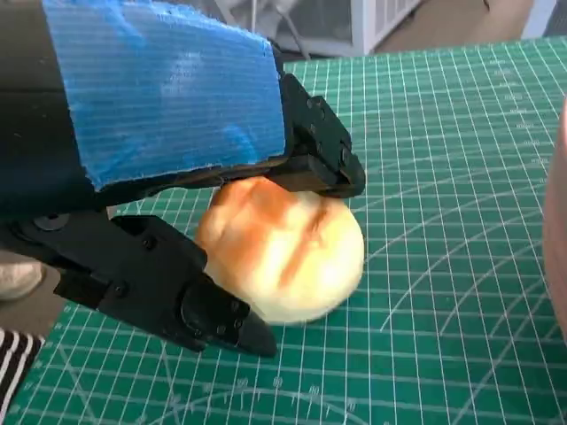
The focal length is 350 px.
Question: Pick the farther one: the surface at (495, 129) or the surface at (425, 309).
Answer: surface at (495, 129)

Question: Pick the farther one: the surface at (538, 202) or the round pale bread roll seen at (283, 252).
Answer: surface at (538, 202)

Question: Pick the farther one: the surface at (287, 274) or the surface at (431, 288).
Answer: surface at (431, 288)

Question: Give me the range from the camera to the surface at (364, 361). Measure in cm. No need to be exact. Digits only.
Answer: 15

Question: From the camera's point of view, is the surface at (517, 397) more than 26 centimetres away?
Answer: no

